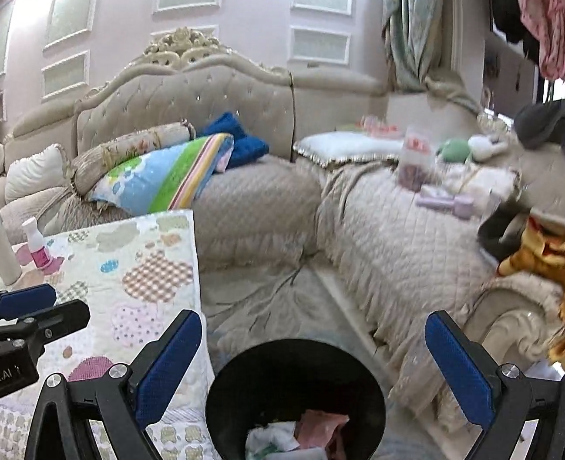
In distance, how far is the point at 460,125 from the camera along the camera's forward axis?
3.808ft

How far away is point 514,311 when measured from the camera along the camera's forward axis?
1.179 feet

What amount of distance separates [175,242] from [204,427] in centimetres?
37.1

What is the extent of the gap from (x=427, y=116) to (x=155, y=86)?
1677 mm

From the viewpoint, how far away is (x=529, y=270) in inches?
14.56

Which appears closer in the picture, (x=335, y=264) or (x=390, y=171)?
(x=335, y=264)

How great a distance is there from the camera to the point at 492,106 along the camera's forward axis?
1862mm

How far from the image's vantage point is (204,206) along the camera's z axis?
1086 millimetres

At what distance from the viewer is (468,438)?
46.1cm

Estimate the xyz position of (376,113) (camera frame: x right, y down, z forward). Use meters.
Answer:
(0.678, -0.873, 1.781)

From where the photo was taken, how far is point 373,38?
5.426 ft

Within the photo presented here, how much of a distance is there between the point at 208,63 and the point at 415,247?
61.93 inches

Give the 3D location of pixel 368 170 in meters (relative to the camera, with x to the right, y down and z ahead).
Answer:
(0.402, -0.285, 1.204)

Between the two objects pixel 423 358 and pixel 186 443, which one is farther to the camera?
pixel 423 358

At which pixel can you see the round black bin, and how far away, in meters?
(220,399), 0.272 meters

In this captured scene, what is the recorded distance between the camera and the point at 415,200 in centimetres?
90.1

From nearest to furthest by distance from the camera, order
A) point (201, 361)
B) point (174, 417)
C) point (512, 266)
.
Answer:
point (174, 417) → point (201, 361) → point (512, 266)

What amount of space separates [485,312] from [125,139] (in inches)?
57.10
